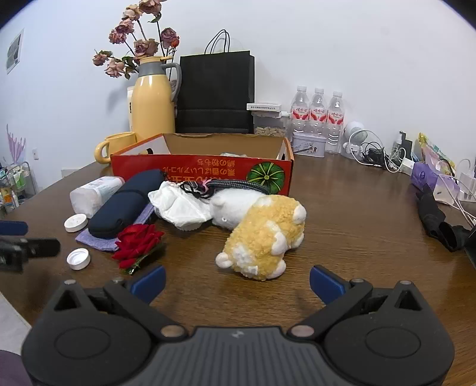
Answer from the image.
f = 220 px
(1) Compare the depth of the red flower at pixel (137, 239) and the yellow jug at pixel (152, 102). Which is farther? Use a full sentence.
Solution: When the red flower at pixel (137, 239) and the yellow jug at pixel (152, 102) are compared by camera distance, the farther is the yellow jug.
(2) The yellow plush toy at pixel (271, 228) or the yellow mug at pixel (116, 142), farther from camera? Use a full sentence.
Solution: Comparing the yellow plush toy at pixel (271, 228) with the yellow mug at pixel (116, 142), the object at greater depth is the yellow mug.
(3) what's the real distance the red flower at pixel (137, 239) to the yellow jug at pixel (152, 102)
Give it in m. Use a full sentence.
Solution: Measured in 3D, the distance from the red flower at pixel (137, 239) to the yellow jug at pixel (152, 102) is 0.517 m.
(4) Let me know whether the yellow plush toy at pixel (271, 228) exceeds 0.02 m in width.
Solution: Yes
